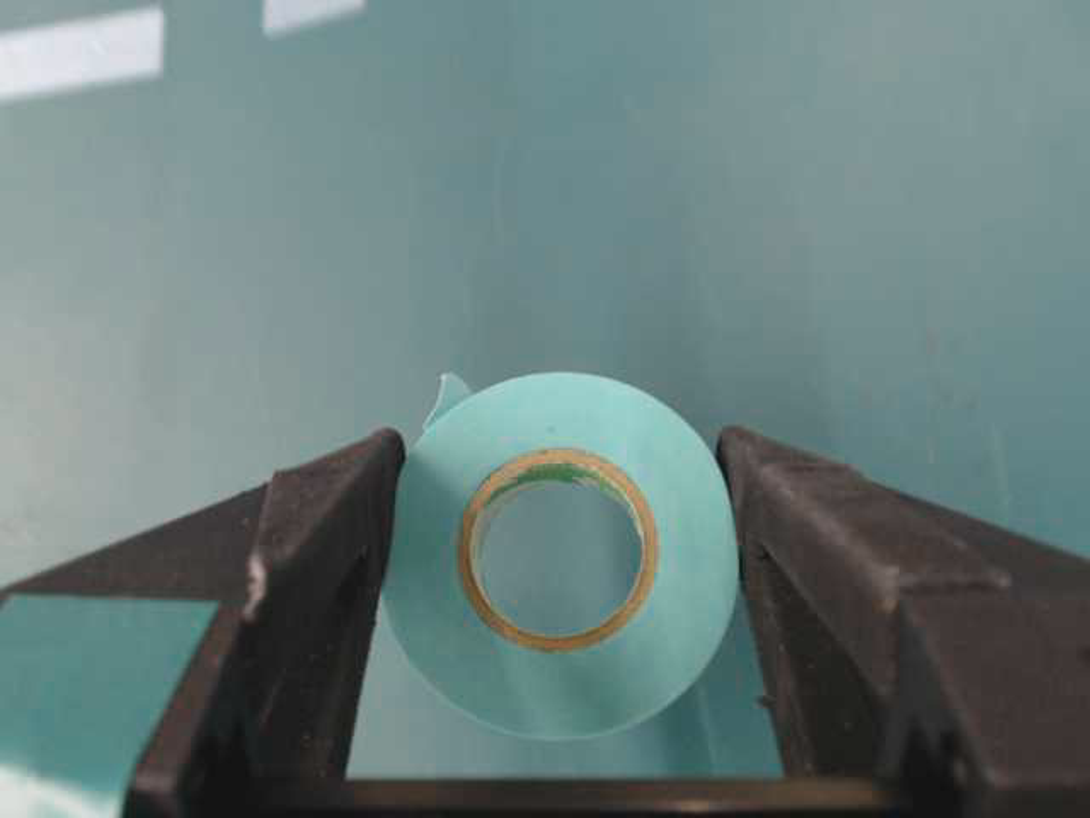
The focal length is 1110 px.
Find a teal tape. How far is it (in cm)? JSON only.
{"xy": [596, 689], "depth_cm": 15.3}
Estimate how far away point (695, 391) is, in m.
0.217
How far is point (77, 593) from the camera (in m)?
0.089
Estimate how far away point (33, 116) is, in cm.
26.2
